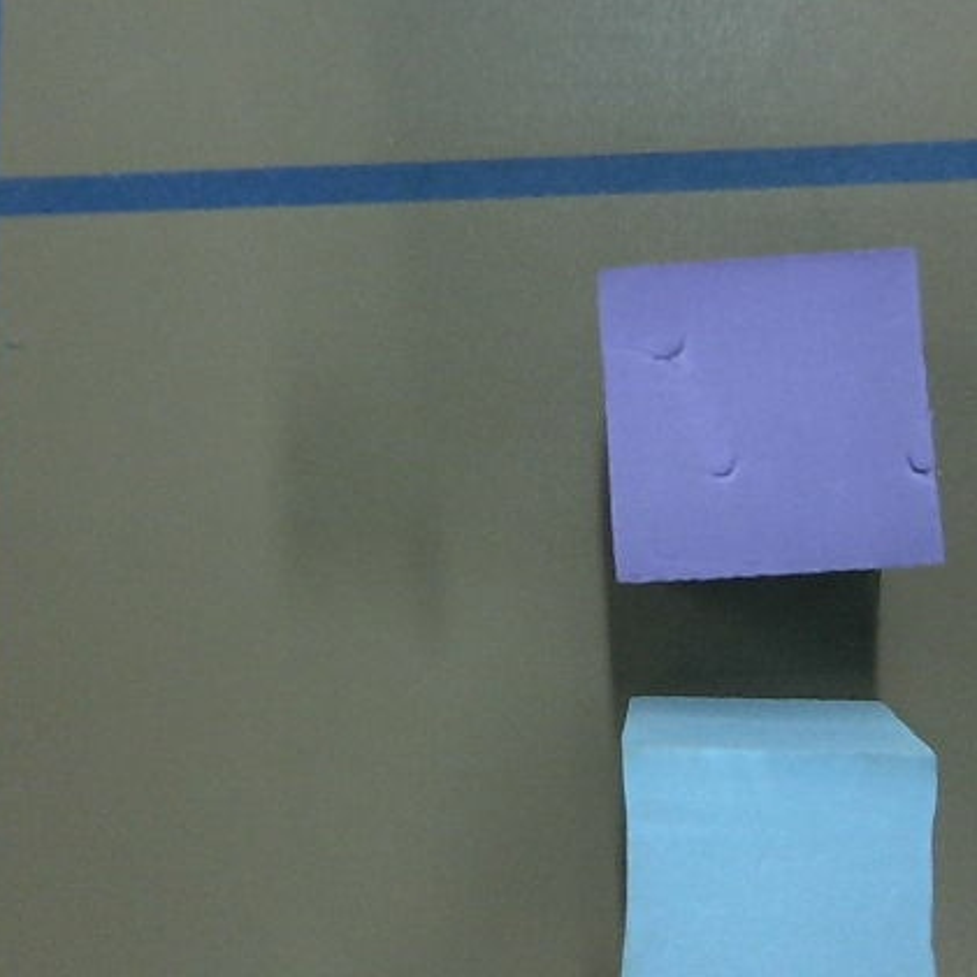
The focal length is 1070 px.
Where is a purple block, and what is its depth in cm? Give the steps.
Position in the image: (769, 421)
Edges: (608, 426), (928, 405)
Span in the image = sqrt((928 - 608)**2 + (426 - 405)**2) = 321 px
True span ~ 6.0 cm
Distance = focal length * true span / span in the image = 1070 * 6.0 / 321 = 20.0 cm
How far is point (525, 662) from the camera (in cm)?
26.2
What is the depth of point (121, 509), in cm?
27.1
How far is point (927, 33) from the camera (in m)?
0.269
